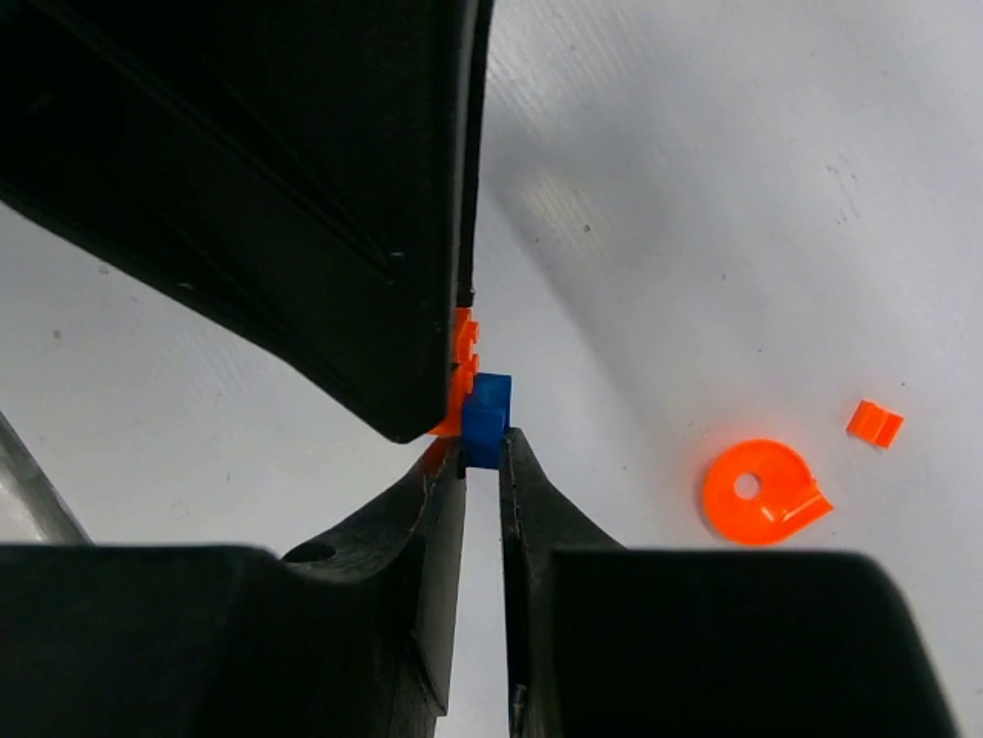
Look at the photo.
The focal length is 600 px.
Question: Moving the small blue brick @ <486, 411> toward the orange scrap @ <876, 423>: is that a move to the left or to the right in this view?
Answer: right

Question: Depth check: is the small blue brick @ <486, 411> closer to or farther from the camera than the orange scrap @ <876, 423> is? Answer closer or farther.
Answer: closer

